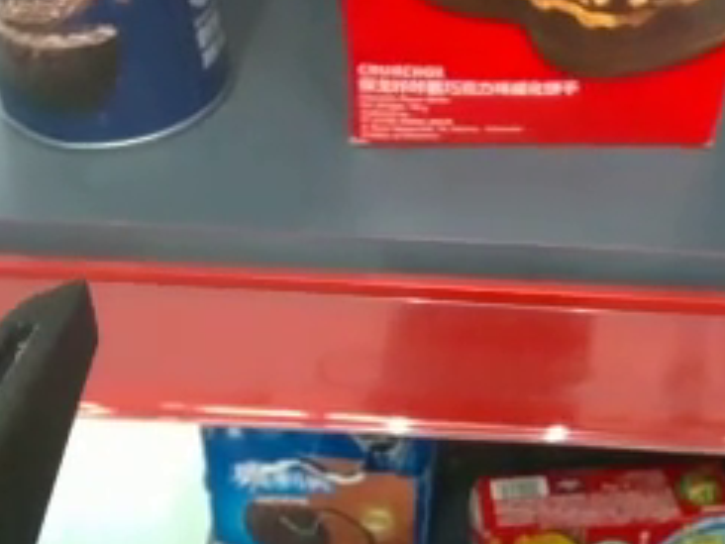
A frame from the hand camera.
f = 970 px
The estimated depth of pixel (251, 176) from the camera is 10.0 inches.
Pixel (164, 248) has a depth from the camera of 9.6 inches.
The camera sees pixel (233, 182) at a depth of 10.0 inches.
